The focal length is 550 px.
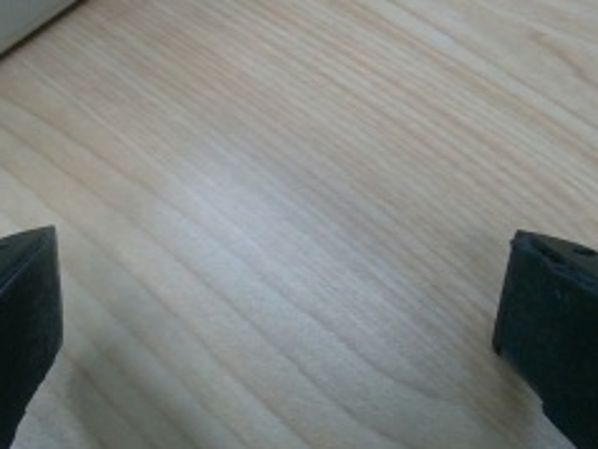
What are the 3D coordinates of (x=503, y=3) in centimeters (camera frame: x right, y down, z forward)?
(5.4, -6.0, 15.8)

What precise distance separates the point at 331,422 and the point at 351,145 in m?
0.063

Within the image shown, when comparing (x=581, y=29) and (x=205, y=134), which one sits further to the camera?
(x=581, y=29)

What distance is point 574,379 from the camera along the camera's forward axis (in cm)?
7.9

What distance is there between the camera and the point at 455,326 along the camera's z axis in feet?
0.357

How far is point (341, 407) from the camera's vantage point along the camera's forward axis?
0.100m

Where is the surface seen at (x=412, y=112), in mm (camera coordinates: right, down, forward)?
(27, -27, 136)

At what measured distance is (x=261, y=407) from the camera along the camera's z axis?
99 mm

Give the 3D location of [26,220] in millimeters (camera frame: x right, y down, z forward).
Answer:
(-61, -1, 116)

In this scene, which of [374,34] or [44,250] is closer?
[44,250]

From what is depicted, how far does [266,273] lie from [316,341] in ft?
0.057

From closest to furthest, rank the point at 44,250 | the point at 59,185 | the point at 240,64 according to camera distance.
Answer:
the point at 44,250
the point at 59,185
the point at 240,64

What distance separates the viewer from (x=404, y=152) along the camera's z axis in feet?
0.427

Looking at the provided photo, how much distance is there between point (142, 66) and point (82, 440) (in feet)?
0.308

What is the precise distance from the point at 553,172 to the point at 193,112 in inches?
3.28

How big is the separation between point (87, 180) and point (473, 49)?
0.103 meters

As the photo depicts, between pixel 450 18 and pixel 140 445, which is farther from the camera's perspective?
pixel 450 18

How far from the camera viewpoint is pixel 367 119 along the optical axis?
5.30 inches

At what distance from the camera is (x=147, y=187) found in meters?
0.122

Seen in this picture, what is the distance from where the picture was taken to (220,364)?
0.102 metres

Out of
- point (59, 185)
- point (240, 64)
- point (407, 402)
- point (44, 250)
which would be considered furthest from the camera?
point (240, 64)

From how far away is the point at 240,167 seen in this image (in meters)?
0.126

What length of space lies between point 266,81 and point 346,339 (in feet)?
0.227
